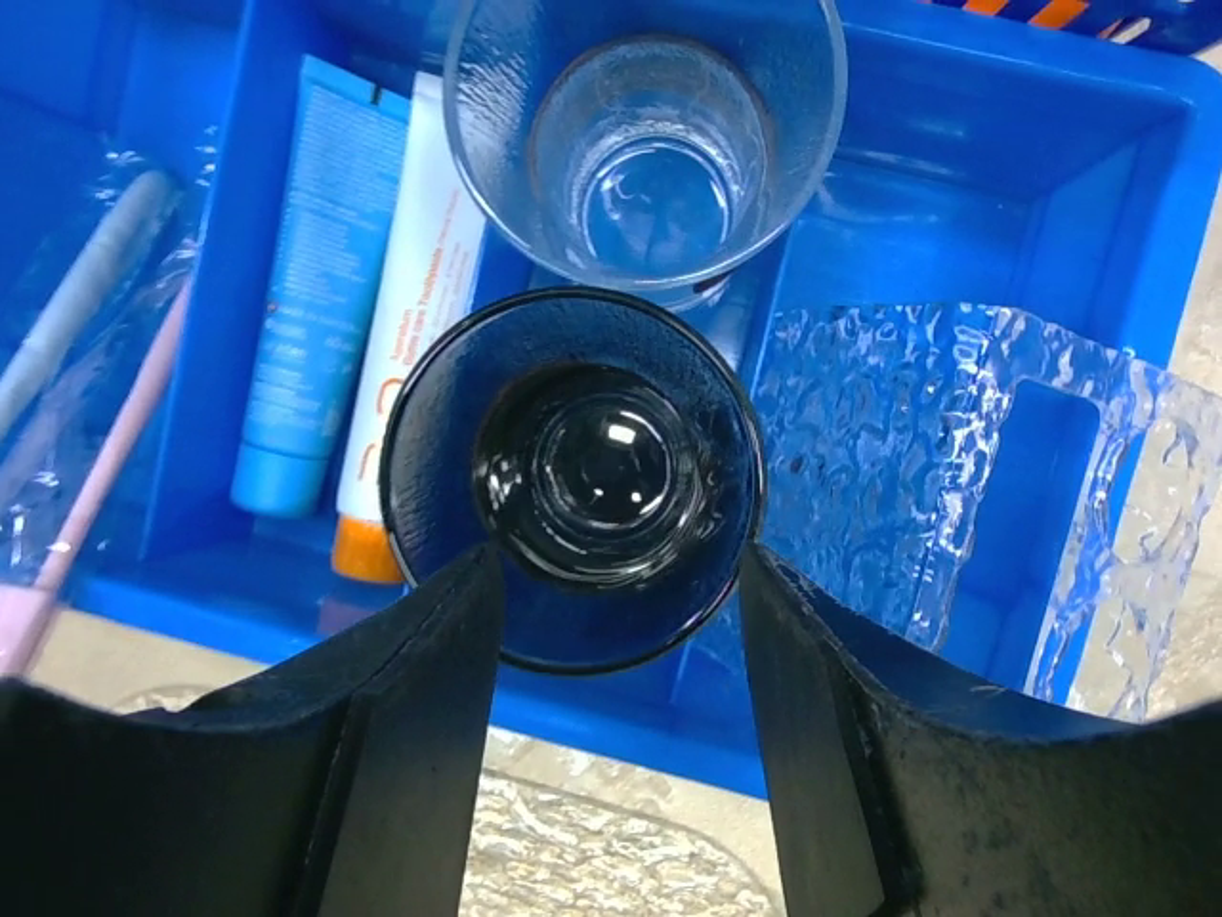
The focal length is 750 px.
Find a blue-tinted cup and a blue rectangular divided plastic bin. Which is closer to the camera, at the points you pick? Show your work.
Blue-tinted cup: pixel (575, 430), depth ≈ 19.6 cm
Blue rectangular divided plastic bin: pixel (1024, 167), depth ≈ 22.3 cm
Depths: 19.6 < 22.3
Answer: blue-tinted cup
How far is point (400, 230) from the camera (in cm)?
25.0
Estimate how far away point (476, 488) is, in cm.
18.5
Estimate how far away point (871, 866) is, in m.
0.069
